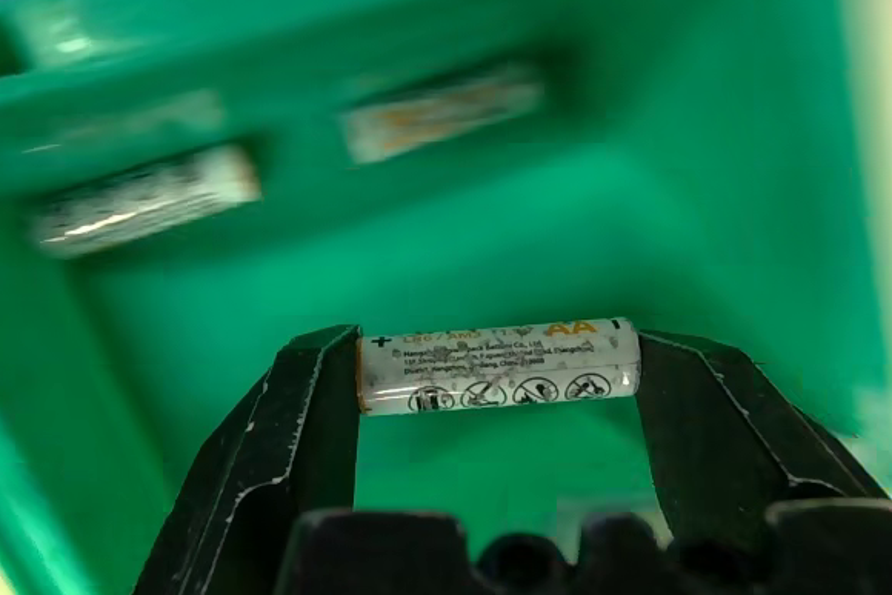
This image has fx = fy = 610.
[request] Roughly how long would you say the battery at (562, 362) is (inches)?
[reply] 1.9
[request] Depth of the battery at (562, 362) from the viewer (inches)?
[reply] 4.1
